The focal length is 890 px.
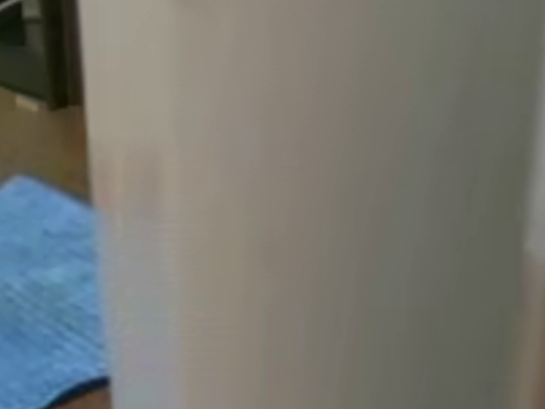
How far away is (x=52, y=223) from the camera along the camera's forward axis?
1.945 feet

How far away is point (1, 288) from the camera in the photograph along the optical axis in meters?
0.507

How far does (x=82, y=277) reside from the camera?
51.3 centimetres

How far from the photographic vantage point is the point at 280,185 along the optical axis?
47 mm

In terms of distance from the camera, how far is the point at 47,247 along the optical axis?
555 mm

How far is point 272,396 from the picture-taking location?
0.050 m

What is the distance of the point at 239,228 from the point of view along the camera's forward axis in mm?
48

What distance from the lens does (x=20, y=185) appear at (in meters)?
0.667

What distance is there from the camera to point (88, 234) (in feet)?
1.882
